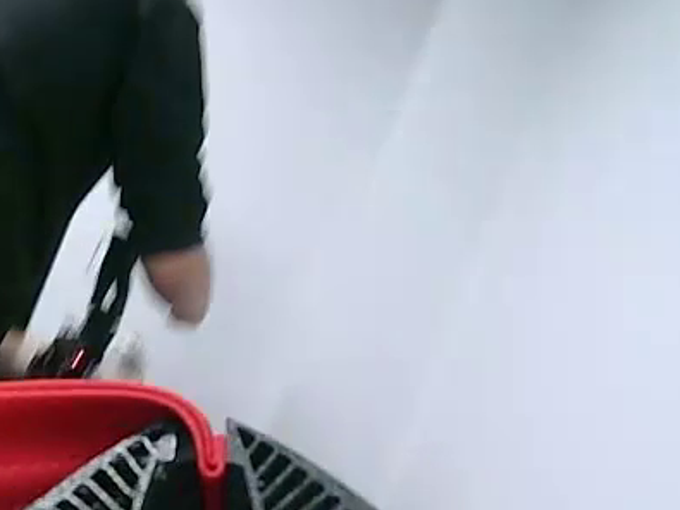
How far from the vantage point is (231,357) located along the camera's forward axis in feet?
4.998

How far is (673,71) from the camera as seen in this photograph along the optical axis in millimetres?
762

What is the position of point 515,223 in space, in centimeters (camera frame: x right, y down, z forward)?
(19.0, -3.4, 88.4)

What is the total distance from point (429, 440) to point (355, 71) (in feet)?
3.132

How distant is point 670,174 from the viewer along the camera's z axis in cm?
71.9

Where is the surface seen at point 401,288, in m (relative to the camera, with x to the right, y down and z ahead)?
(0.081, 0.045, 1.043)

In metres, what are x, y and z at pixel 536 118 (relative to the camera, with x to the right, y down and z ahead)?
(0.219, -0.153, 0.922)

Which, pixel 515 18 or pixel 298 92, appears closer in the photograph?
pixel 515 18

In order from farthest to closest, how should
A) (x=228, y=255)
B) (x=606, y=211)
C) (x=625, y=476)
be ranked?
(x=228, y=255), (x=606, y=211), (x=625, y=476)

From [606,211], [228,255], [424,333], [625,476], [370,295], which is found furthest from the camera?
[228,255]

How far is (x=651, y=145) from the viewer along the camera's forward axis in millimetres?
753

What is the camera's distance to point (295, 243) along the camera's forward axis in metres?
1.570

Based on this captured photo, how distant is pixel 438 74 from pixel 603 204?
445 millimetres

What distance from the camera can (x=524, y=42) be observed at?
0.999m

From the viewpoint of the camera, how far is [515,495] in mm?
732

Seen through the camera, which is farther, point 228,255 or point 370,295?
point 228,255

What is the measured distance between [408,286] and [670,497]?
0.479 m

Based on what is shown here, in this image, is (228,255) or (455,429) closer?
(455,429)

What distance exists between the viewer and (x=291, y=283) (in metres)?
1.559

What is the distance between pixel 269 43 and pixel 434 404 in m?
0.958

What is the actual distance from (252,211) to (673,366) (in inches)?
40.67

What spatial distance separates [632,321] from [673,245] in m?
0.070

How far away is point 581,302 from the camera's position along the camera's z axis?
0.755 meters
